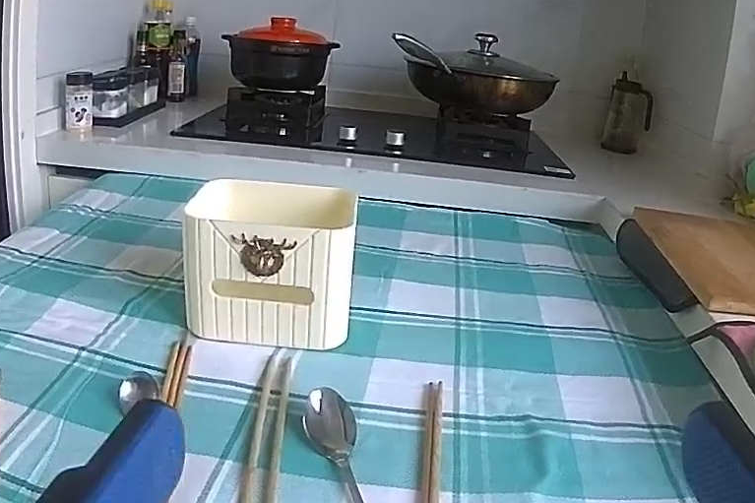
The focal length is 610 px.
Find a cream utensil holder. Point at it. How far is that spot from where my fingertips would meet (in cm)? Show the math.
Where the fingertips would meet: pixel (436, 389), depth ~ 12.9 cm
Cream utensil holder: pixel (270, 250), depth ~ 52.0 cm
Forward = object depth - fingertip depth = 52.0 - 12.9 = 39.1 cm
Right of the fingertips ~ -14.3 cm
Down from the fingertips ~ -1.2 cm
Straight-line distance = sqrt(forward**2 + right**2 + down**2) = sqrt(39.1**2 + (-14.3)**2 + (-1.2)**2) = 41.7 cm
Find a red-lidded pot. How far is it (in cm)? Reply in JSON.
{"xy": [281, 55], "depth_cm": 113.5}
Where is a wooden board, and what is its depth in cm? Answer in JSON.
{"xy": [734, 269], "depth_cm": 67.6}
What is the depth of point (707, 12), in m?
1.084
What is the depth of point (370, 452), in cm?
43.8
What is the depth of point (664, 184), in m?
1.131
